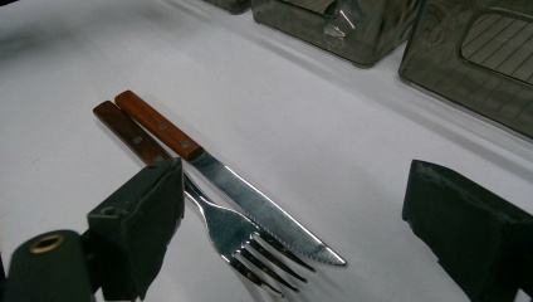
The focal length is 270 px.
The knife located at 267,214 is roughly 0.5 inches across.
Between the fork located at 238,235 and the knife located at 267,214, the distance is 0.8 inches.
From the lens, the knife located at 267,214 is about 5.9 inches away.
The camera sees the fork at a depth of 5.6 inches.
